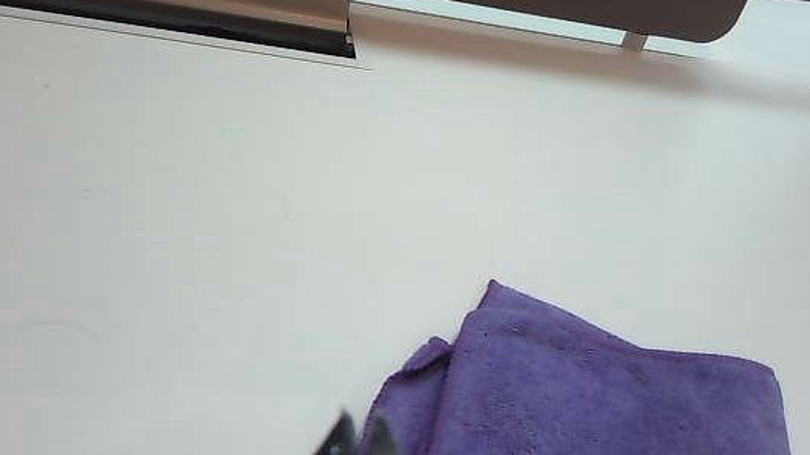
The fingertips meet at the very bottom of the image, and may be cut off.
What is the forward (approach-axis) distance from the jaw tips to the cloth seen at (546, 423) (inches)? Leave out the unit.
5

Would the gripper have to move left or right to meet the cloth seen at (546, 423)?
right

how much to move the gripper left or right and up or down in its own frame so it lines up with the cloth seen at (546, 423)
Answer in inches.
right: 2, down: 6

